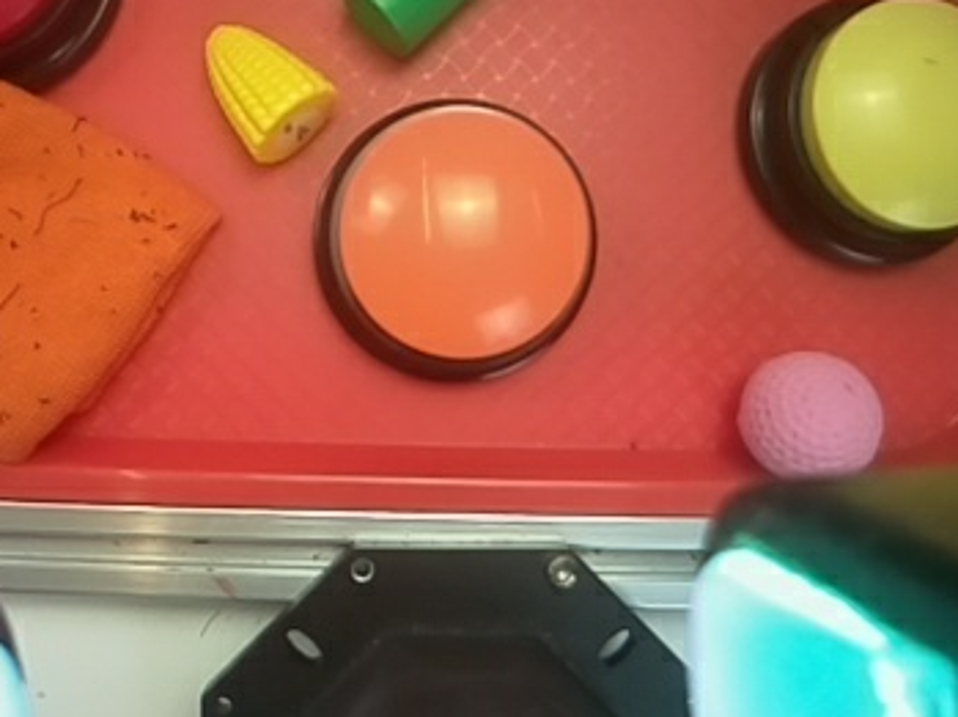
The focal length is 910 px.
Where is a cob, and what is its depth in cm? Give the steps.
Location: (270, 92)
Endpoints: (209, 39), (312, 141)
Span in pixels = sqrt((312 - 209)^2 + (141 - 39)^2) = 145 px
Actual span: about 4.3 cm
Distance from the camera = focal length * actual span / span in pixels = 910 * 4.3 / 145 = 27.0 cm
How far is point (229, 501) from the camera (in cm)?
27.4
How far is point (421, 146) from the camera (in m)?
0.26
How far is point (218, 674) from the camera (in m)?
0.28
